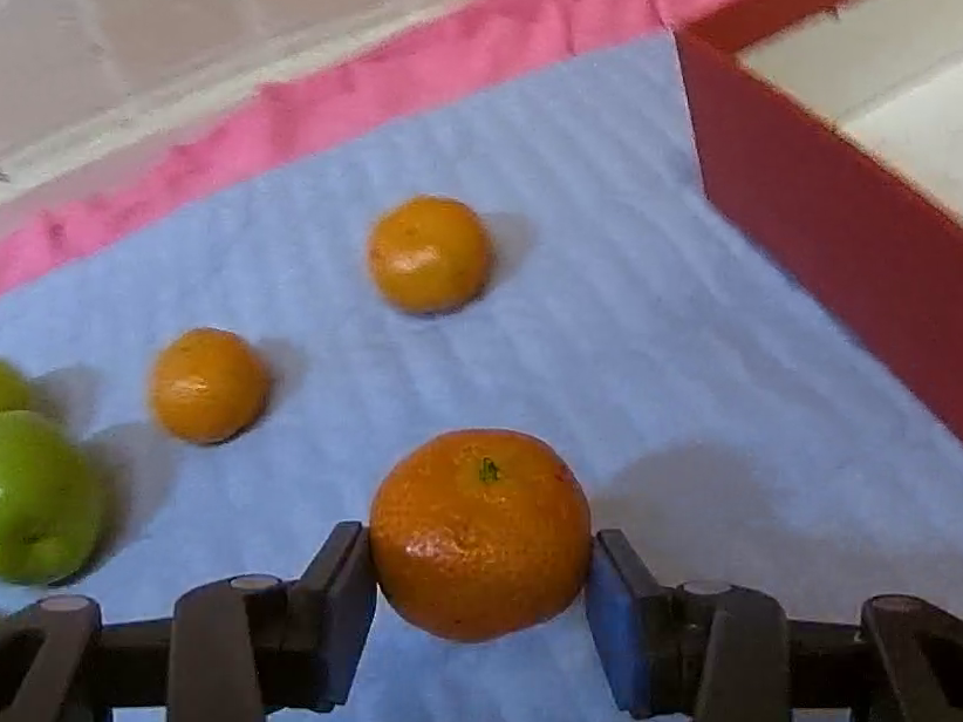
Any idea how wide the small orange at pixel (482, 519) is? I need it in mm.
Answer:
Looks like 34 millimetres.
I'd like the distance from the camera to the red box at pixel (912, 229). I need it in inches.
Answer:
It's 7.1 inches away.
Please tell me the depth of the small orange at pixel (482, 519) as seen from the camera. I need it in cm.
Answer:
Estimated at 12.6 centimetres.
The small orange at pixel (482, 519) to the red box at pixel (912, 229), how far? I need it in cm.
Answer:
About 12.2 centimetres.
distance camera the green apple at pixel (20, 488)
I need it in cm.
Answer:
Depth: 21.7 centimetres.
